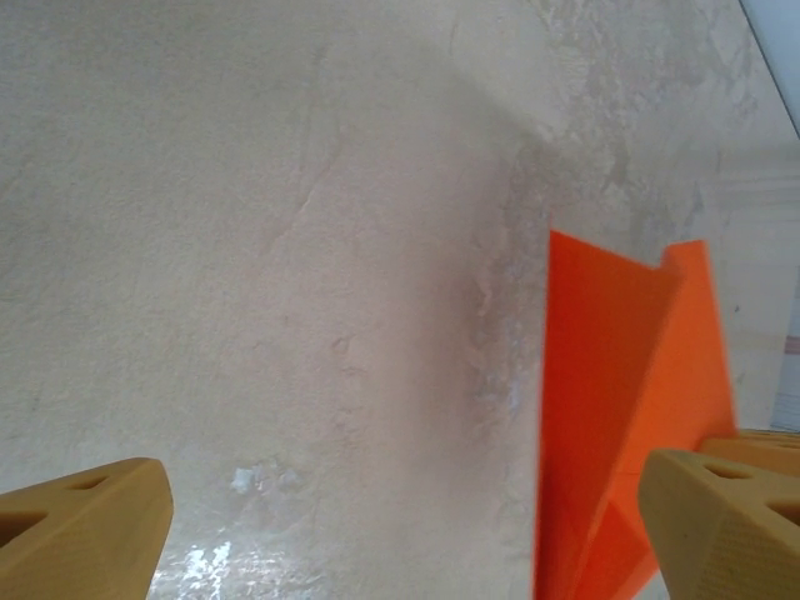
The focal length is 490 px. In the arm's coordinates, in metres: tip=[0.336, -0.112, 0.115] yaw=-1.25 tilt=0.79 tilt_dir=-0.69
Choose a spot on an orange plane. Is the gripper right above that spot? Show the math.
Orange plane: at (625, 388)
Where the gripper would land: (212, 380)
Error right in the picture ≈ 0.111 m
Error up in the picture ≈ -0.002 m
Picture right, in the arm's axes = (cos(yaw), sin(yaw)) = (cos(-1.25), sin(-1.25)) = (0.315, -0.949)
Picture up, in the arm's axes = (-sin(yaw), cos(yaw)) = (0.949, 0.315)
Move = error right × picture right + error up × picture up = 0.111 × (0.315, -0.949) + (-0.002) × (0.949, 0.315) = (0.033, -0.106) m
Goal = tip + move = (0.336, -0.112) + (0.033, -0.106) = (0.369, -0.218) m
Distance to move = √(0.033² + (-0.106)²) = 0.111 m
Lined up (within 0.02 m)? 0.111 ≥ 0.02, so no
